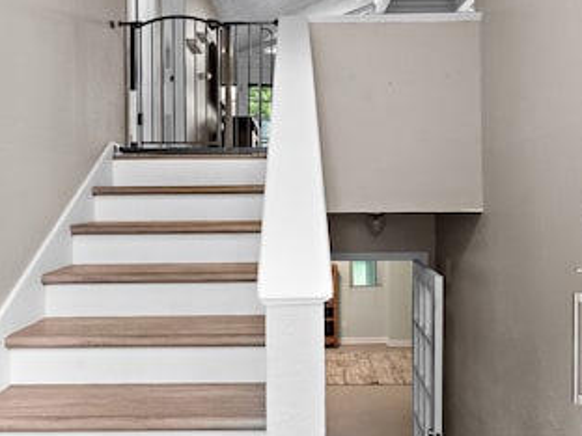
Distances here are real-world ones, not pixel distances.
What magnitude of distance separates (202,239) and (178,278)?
1.07 feet

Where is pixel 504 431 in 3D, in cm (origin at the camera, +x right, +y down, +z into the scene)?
(89, 89, 280)

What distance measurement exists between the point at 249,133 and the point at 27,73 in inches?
215

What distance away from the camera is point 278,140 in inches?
61.7

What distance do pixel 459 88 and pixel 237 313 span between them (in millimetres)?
1676

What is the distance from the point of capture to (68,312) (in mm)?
2330

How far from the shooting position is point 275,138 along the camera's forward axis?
158 centimetres

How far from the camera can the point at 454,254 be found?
3869 mm

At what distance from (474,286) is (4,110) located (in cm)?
234

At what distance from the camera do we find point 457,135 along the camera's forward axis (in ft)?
10.6

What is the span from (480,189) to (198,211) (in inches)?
53.9

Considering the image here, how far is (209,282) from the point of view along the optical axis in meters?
2.26

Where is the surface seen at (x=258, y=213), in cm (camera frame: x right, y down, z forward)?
(-14, -2, 284)

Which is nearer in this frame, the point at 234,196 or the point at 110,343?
the point at 110,343

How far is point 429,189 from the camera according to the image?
327 cm

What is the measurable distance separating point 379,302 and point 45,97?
872 centimetres

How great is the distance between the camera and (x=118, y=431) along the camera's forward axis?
172cm

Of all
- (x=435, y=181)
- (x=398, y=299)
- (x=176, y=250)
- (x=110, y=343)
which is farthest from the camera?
(x=398, y=299)

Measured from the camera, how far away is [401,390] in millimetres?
8419

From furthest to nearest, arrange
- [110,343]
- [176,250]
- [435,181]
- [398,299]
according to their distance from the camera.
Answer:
[398,299], [435,181], [176,250], [110,343]

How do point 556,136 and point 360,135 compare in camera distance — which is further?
point 360,135

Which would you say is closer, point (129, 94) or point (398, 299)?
point (129, 94)

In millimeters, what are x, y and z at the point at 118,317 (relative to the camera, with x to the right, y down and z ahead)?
(-585, 337, 2274)
